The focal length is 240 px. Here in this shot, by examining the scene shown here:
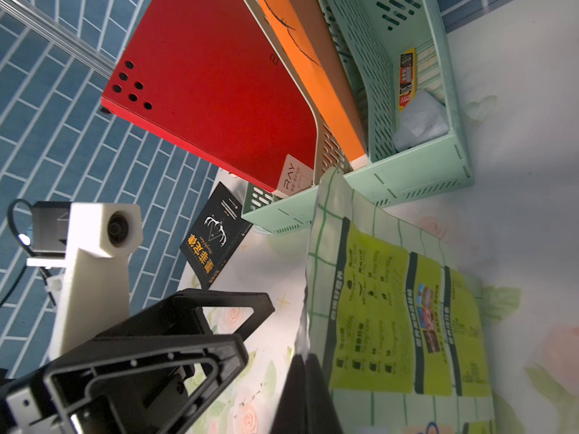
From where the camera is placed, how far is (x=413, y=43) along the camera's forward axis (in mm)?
396

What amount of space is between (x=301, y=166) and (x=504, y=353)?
31.2 cm

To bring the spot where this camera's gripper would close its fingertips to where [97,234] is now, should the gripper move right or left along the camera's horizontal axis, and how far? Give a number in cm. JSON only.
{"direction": "left", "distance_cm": 11.2}

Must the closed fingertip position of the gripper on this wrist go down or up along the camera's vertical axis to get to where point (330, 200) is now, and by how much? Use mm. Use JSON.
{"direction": "up", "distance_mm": 61}

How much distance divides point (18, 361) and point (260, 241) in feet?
1.958

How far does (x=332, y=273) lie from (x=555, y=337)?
223mm

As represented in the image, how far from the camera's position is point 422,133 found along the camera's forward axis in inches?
12.65

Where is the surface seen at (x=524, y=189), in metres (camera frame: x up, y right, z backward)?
(0.026, 0.240, -0.240)

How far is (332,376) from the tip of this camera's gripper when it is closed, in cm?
1.7

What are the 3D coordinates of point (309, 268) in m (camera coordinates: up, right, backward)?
(-0.021, 0.009, -0.104)

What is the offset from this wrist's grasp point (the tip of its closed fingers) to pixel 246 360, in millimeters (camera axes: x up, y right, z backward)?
(-11, -25, -23)

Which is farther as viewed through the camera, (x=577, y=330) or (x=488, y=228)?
(x=488, y=228)

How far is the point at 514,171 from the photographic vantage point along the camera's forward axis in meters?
0.252

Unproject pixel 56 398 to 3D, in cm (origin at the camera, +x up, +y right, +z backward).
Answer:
(-7.1, -9.7, -10.3)

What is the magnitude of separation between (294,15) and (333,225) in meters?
0.141

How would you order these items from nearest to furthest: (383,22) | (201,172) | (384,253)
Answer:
(384,253) → (383,22) → (201,172)

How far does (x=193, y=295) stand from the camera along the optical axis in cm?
18.4

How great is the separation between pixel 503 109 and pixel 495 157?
61 millimetres

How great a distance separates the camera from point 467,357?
17.3 cm

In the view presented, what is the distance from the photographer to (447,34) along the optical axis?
379 millimetres

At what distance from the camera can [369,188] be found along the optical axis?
0.311 m

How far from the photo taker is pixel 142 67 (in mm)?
289

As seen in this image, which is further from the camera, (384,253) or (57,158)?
(57,158)

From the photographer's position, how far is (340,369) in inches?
4.03

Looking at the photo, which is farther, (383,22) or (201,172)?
(201,172)

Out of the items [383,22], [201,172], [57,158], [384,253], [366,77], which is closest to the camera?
[384,253]

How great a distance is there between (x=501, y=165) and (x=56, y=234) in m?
0.399
